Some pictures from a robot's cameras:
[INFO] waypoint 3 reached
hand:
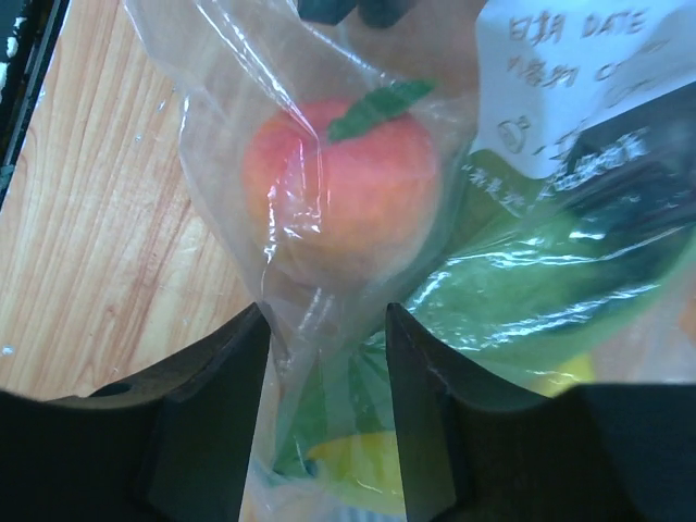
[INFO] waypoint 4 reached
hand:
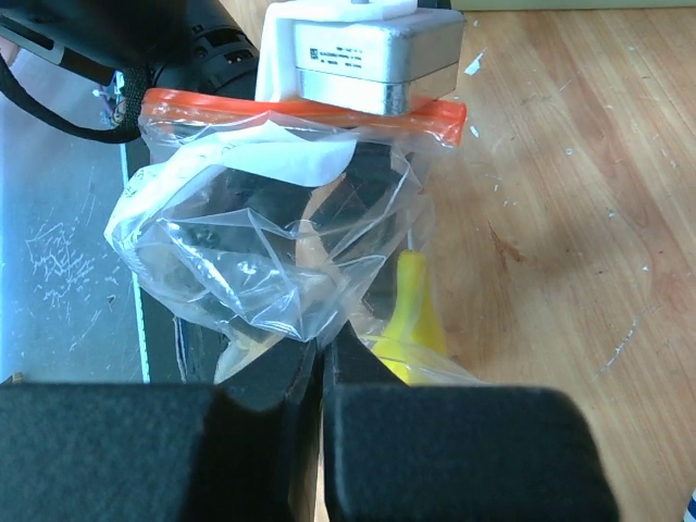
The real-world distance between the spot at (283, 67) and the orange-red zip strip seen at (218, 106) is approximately 27 mm.
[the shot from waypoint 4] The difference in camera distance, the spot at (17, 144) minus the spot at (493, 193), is 432 mm.
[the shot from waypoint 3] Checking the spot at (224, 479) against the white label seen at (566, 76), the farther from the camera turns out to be the white label seen at (566, 76).
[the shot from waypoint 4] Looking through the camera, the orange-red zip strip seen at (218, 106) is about 143 mm away.
